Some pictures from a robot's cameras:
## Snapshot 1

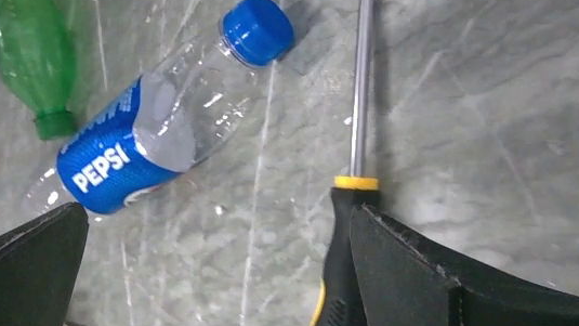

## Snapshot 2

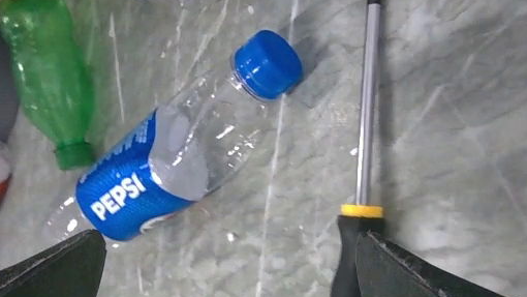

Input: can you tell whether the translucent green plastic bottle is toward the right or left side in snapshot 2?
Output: Left.
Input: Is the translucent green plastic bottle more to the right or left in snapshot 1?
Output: Left.
